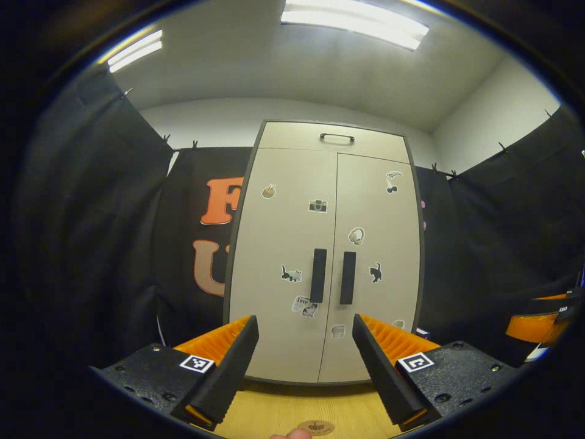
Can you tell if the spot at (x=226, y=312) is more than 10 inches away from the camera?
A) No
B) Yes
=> B
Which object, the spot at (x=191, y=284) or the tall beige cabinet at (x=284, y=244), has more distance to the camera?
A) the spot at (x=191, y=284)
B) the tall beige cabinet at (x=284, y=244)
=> A
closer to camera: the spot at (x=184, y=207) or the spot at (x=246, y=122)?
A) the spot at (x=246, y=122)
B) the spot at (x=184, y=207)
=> B
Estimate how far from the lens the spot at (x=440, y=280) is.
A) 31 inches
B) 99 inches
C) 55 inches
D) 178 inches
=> A
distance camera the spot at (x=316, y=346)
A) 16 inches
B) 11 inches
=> A
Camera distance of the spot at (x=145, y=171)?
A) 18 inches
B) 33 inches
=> B
